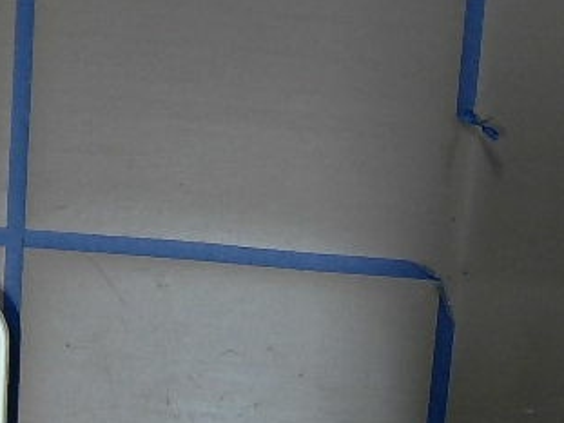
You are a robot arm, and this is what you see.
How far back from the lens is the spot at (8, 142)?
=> 483 millimetres
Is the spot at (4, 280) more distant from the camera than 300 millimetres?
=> Yep
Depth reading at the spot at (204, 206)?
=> 472 millimetres
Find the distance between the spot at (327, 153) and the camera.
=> 462 millimetres
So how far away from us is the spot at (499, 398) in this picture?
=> 457 millimetres
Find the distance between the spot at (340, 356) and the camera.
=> 467 millimetres
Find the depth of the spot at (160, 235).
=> 476 millimetres
